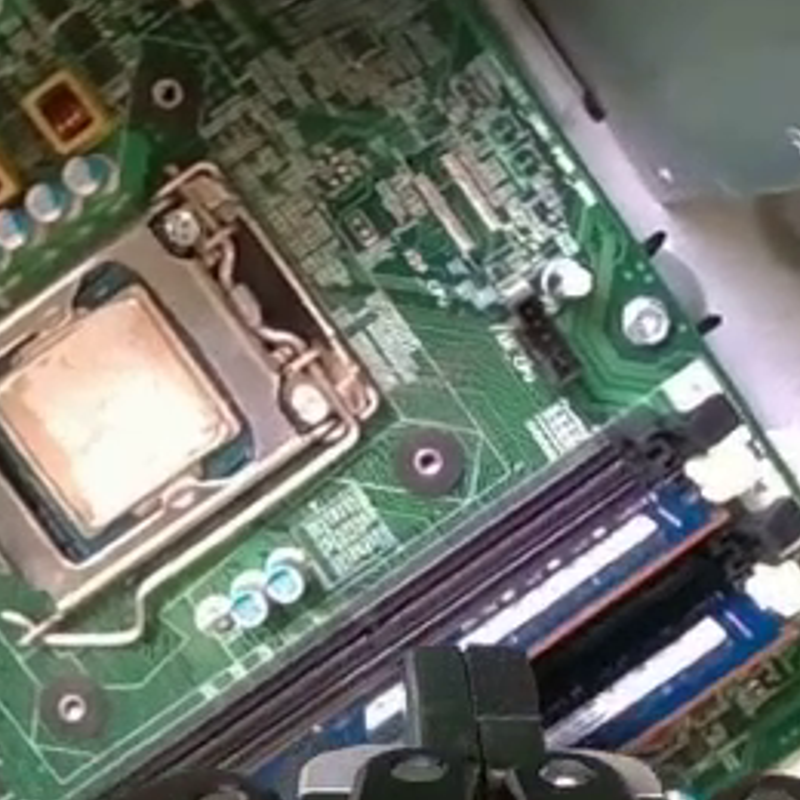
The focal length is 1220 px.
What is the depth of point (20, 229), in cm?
19.5
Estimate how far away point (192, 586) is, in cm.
20.9
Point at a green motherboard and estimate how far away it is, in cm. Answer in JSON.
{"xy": [41, 244], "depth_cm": 20.0}
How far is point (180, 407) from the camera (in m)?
0.201
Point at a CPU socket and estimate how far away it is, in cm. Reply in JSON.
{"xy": [170, 389], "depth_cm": 20.1}
